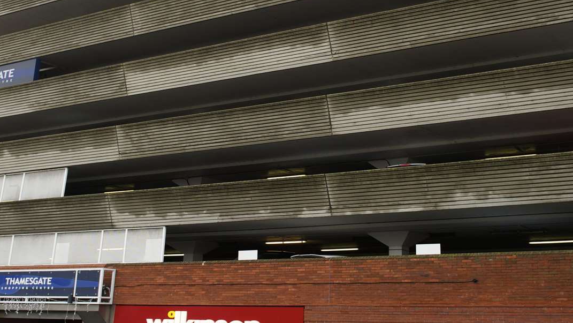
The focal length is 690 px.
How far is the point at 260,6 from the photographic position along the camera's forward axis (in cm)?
2640

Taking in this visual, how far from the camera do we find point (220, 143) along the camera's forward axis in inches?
1046

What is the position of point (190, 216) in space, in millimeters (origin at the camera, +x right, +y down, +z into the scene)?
(-3720, 2101, 26705)

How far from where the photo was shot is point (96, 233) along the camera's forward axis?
92.8ft

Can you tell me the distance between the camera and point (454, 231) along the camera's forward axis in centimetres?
2699

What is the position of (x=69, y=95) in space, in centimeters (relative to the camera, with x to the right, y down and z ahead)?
(-971, -294, 3026)

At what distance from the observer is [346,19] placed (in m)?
24.7

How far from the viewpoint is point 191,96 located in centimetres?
2904

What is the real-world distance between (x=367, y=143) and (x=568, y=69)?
7516 mm

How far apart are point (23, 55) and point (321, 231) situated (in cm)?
1667

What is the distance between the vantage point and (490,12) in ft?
73.3

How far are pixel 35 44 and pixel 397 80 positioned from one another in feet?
56.5

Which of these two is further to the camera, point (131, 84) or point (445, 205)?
point (131, 84)

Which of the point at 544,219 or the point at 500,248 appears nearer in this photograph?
the point at 544,219

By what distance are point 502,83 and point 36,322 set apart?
20242mm

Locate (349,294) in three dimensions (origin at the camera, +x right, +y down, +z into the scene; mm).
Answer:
(1890, 4008, 21291)

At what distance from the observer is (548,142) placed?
24456mm

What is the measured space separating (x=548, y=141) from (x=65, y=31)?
21058mm

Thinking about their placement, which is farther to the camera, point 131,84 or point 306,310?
point 131,84

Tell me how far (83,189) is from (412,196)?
18.7 meters

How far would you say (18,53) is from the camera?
32.4 metres
